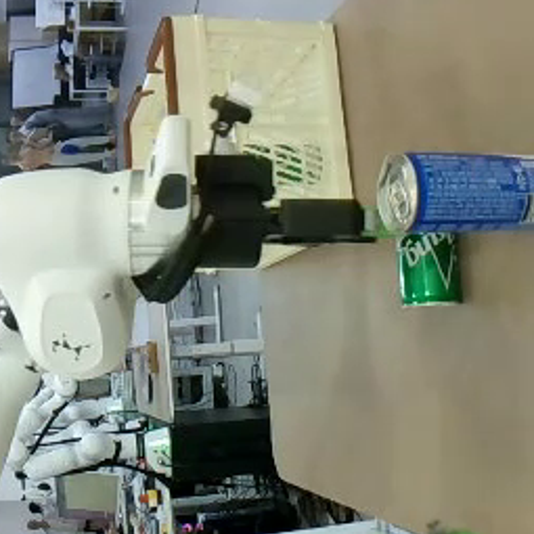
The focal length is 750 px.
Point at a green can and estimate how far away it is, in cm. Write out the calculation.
Pixel: (426, 271)
Edges: (399, 271), (459, 267)
Span in pixels = √((459 − 399)² + (271 − 267)²) = 60 px
Actual span ≈ 5.3 cm
Depth = focal length × actual span / span in pixels = 750 × 5.3 / 60 = 66.2 cm
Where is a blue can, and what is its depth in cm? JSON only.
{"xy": [478, 189], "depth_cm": 46.2}
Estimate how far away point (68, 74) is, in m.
5.32
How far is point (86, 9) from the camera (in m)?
5.32
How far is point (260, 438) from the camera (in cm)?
326.8
